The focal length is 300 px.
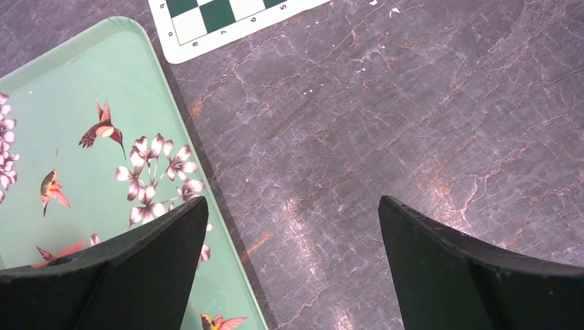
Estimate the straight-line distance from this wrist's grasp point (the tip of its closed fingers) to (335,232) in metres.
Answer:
0.180

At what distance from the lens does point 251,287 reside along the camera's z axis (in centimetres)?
32.7

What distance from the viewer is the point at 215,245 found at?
13.00 inches

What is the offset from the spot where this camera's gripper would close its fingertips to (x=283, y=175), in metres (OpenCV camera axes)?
(-0.013, -0.008, 0.178)

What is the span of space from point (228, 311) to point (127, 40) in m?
0.339

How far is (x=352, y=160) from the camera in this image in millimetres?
317

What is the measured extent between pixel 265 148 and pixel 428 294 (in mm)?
257

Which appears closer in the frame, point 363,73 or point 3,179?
point 363,73

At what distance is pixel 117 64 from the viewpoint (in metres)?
0.359

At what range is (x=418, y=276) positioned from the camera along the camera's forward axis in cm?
10.1

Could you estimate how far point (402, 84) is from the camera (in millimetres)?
313

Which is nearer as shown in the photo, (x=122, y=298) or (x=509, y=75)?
(x=122, y=298)

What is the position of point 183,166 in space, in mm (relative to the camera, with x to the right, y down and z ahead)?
(-130, 0, 340)

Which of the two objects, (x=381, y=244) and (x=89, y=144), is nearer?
(x=381, y=244)

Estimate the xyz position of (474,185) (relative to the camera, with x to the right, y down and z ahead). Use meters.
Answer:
(0.179, 0.020, 0.299)

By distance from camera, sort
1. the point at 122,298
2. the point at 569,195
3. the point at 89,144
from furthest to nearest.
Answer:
the point at 89,144, the point at 569,195, the point at 122,298

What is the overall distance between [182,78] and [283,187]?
0.177m

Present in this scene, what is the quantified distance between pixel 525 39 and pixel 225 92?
0.318 meters

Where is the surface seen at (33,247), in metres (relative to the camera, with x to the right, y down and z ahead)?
(-0.326, 0.101, 0.365)

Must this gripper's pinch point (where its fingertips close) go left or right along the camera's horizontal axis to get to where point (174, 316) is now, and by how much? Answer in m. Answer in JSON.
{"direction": "left", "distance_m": 0.042}

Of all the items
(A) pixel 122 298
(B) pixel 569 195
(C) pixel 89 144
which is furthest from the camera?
(C) pixel 89 144

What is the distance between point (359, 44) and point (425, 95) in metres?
0.089

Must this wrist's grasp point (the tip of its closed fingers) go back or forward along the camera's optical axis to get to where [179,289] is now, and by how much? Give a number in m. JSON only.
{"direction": "back", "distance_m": 0.037}

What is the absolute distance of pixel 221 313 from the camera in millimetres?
326

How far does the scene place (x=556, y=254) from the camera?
28.5cm

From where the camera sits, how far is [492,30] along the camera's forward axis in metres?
0.303

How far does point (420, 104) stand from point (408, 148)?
1.88 inches
